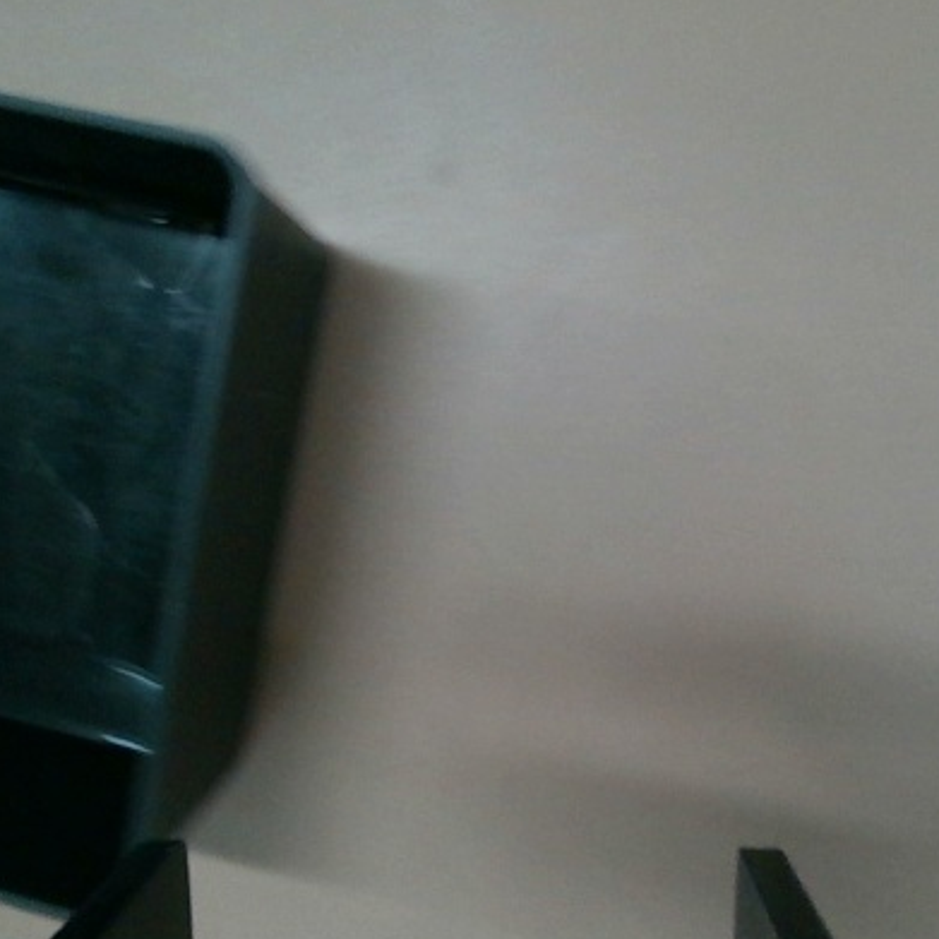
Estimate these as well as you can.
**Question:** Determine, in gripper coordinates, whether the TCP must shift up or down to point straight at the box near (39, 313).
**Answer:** Up.

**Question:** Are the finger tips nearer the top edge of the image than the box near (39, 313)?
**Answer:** No.

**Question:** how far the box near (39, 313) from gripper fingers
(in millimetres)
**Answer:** 308 mm.

